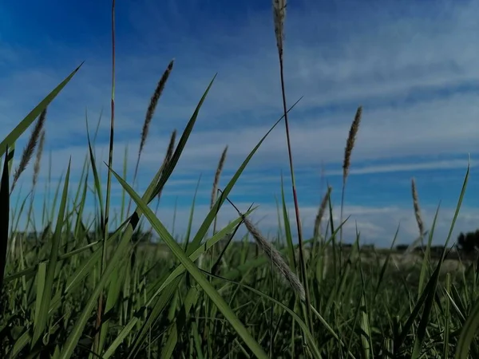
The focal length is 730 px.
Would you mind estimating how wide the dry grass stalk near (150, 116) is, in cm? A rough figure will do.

1

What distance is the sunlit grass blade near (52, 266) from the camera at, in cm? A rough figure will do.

91

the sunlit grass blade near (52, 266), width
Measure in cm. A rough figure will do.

1

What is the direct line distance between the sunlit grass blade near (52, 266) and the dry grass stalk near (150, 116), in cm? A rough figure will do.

37

